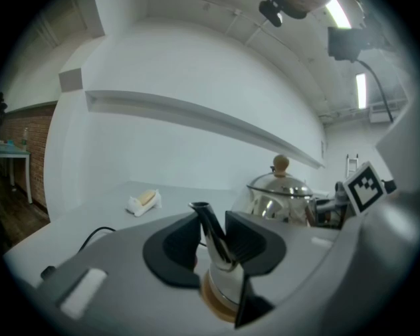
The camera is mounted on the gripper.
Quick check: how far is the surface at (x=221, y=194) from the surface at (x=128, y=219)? 69.2cm
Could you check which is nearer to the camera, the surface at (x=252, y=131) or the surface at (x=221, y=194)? the surface at (x=221, y=194)
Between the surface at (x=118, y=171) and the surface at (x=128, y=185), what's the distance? 21.4cm
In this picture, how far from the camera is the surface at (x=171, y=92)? 65.4cm
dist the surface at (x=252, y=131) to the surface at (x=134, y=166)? 128.7cm
